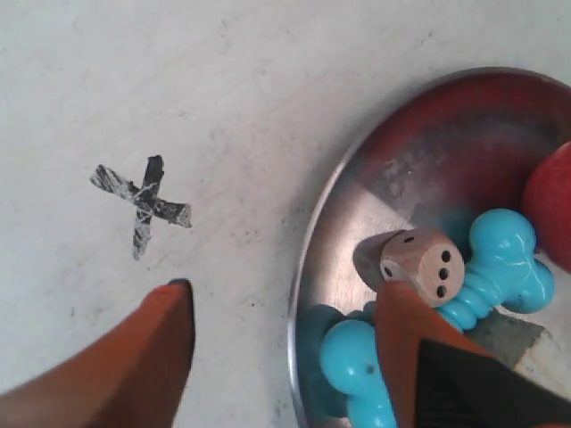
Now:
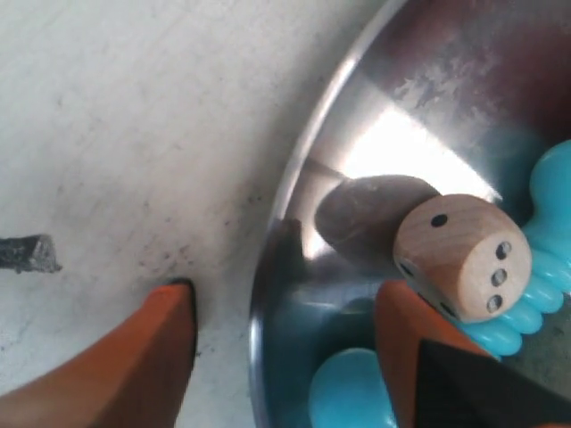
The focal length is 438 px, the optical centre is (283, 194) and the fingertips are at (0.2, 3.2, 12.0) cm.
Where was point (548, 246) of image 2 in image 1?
[480, 272]
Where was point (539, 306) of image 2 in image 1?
[474, 310]
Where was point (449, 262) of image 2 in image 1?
[413, 257]
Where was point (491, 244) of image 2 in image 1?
[438, 250]
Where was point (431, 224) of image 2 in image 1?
[403, 241]
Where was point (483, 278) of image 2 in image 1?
[434, 272]
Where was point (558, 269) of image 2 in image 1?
[487, 288]
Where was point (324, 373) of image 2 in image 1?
[331, 334]
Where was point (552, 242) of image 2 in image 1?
[483, 270]
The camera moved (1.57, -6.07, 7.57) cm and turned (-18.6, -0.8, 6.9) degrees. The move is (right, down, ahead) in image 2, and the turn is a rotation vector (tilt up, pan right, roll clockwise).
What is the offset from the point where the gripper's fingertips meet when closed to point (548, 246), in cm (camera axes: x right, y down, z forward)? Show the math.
In image 1: (480, 272)
Lens distortion: small
With the camera's turn undone = (480, 272) rotated by (18.6, 0.8, -6.9) degrees = (488, 104)
Parallax in y = 104 - 246 = -142 px
Pixels from centre = 104 - 194 = -90 px
Depth = (focal length × move down - pixels from centre × move ahead) / parallax = (438 × (-6.07) - (-90) × 7.57) / (-142) = (-2658.66 - (-681.3)) / (-142) = -1977.36 / (-142) = 13.9 cm
Right of the camera = (x - centre x) × depth / focal length = (548 - 283) × 13.9 / 438 = 8.4 cm
Down from the camera = (y - centre y) × depth / focal length = (246 - 194) × 13.9 / 438 = 1.7 cm
Offset = (right, down, depth) - fingertips = (8.4, 1.7, 13.9) - (0.2, 3.2, 12.0) = (8.2, -1.5, 1.9) cm
Between the fingers? no
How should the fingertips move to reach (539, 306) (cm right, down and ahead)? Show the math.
In image 1: (474, 310)
Lens distortion: small
With the camera's turn undone = (474, 310) rotated by (18.6, 0.8, -6.9) degrees = (481, 142)
Parallax in y = 142 - 306 = -164 px
Pixels from centre = 142 - 194 = -52 px
Depth = (focal length × move down - pixels from centre × move ahead) / parallax = (438 × (-6.07) - (-52) × 7.57) / (-164) = (-2658.66 - (-393.64)) / (-164) = -2265.02 / (-164) = 13.8 cm
Right of the camera ≈ 7.9 cm
Down from the camera ≈ 3.5 cm
Offset = (right, down, depth) - fingertips = (7.9, 3.5, 13.8) - (0.2, 3.2, 12.0) = (7.7, 0.3, 1.8) cm
Between the fingers? no
